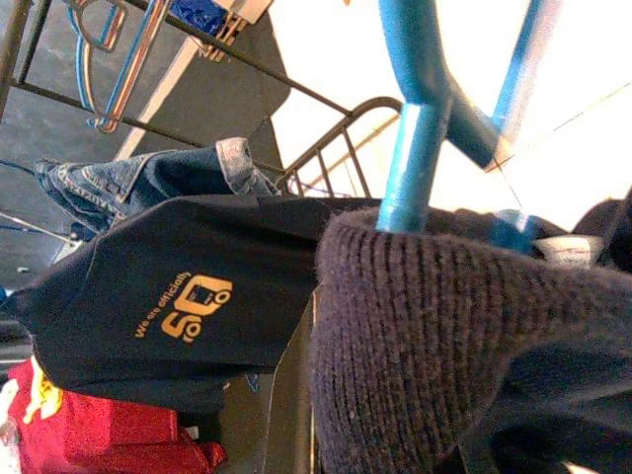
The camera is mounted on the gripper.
camera distance: the surface at (205, 189) less than the surface at (584, 184)?
A: Yes
B: No

A

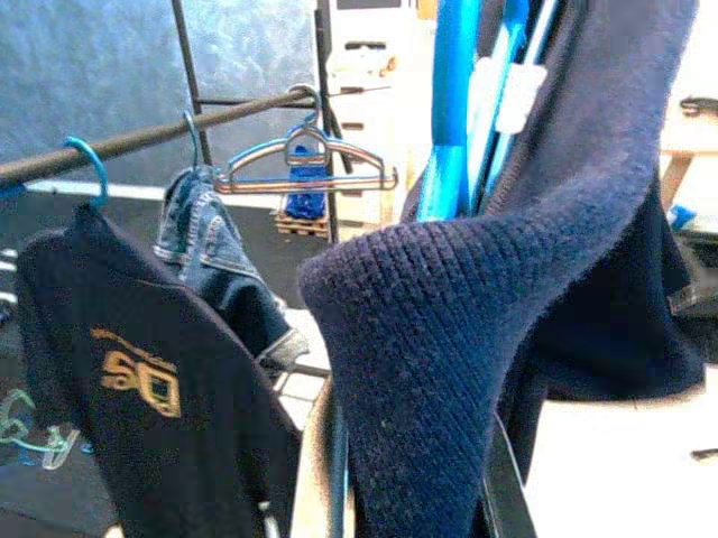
camera distance: the surface at (169, 350) less than the surface at (504, 491)?
A: No
B: Yes

A

